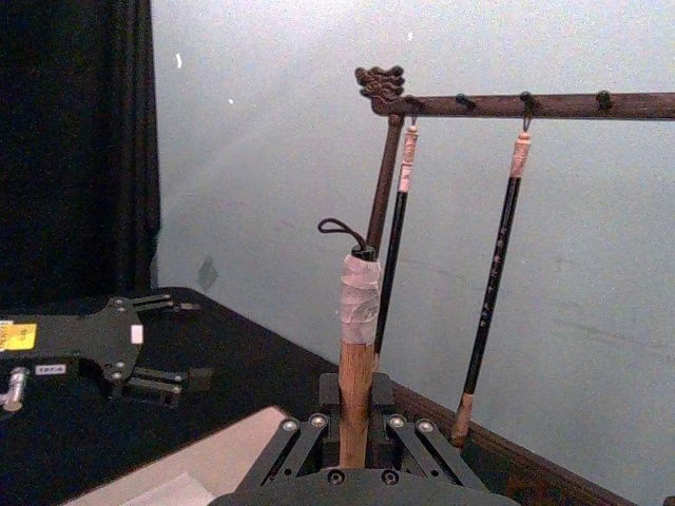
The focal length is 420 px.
A straight line from the white-wrapped brush at (358,305) to the spot at (49,124) would be 90 cm long.
Measured in 3D, the distance from the spot at (415,205) to the spot at (374,168) is 8 cm.
The distance from the camera to the white-wrapped brush at (358,305) is 13 cm.
The spot at (415,205) lies at roughly 51 cm from the camera.
The distance from the camera to the spot at (238,79) is 70 cm.
The distance between the camera and the spot at (49,124) comes out to 79 cm.
The depth of the spot at (374,168) is 54 cm.
